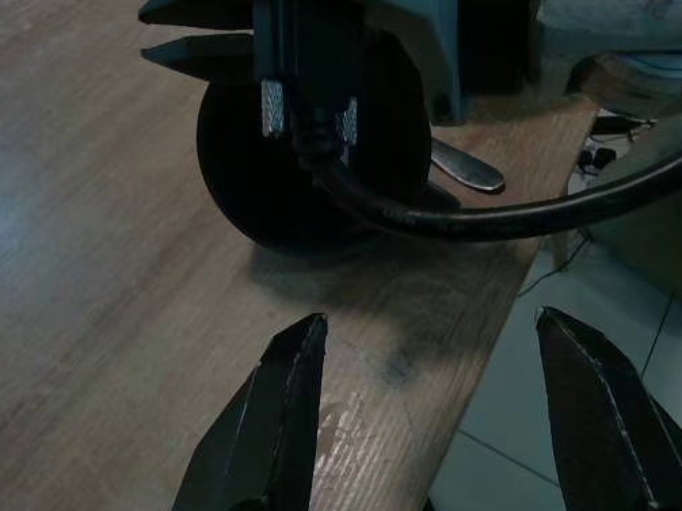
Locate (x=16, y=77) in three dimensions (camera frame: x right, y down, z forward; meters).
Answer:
(-0.214, -0.118, 0.386)

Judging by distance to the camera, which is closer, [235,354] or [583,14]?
[583,14]

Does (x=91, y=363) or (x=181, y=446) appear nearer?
(x=181, y=446)

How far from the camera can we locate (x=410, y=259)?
0.800 feet

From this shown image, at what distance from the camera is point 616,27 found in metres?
0.131

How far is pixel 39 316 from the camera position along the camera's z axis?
0.253 meters

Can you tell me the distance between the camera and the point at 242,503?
65 millimetres

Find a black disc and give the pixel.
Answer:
(252, 186)

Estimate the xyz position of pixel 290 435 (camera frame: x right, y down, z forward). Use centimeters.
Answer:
(-0.7, 2.5, 7.8)

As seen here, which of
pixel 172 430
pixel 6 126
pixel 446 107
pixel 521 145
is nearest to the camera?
pixel 446 107

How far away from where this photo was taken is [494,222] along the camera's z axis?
11.8cm

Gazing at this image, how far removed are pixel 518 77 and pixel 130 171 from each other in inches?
8.86

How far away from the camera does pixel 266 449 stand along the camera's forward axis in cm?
7.2

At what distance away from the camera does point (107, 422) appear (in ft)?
0.709

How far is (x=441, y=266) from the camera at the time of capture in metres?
0.239

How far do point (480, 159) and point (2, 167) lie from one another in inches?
10.39

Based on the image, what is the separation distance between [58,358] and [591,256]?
1.040 m

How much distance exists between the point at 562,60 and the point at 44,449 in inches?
8.64
